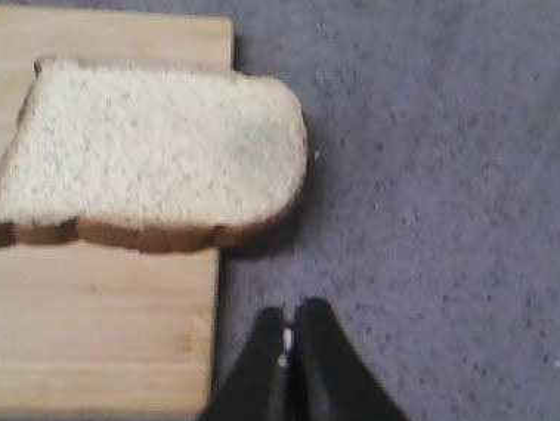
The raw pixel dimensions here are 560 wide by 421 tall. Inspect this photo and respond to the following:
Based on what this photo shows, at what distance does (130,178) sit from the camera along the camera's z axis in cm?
32.7

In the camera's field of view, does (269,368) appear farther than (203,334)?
No

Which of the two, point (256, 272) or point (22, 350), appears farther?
point (256, 272)

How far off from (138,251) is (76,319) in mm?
39

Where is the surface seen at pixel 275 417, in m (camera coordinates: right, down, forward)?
(0.000, 0.023, 0.084)

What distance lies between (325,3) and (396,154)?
0.13 m

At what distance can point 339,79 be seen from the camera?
1.381ft

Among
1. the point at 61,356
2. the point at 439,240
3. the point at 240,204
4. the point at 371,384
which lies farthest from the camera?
the point at 439,240

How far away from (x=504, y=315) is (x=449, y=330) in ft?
0.09

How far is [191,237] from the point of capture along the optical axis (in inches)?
12.41

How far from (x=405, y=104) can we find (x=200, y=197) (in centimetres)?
15.0

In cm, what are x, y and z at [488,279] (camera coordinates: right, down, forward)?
(9.9, 3.3, 34.7)

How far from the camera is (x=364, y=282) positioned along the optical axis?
1.121 feet

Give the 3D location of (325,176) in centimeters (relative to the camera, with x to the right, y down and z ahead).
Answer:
(2.4, -1.8, 37.8)

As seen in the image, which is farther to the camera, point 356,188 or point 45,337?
point 356,188

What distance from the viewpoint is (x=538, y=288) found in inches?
13.63

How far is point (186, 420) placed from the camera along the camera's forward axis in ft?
0.97

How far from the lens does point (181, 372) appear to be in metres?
0.29

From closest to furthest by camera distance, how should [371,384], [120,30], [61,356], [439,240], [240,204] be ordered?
[371,384] < [61,356] < [240,204] < [439,240] < [120,30]

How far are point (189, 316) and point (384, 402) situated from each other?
0.753 ft

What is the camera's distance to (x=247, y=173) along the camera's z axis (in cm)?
33.3

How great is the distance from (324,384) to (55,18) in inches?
14.59

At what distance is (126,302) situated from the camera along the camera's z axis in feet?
1.02
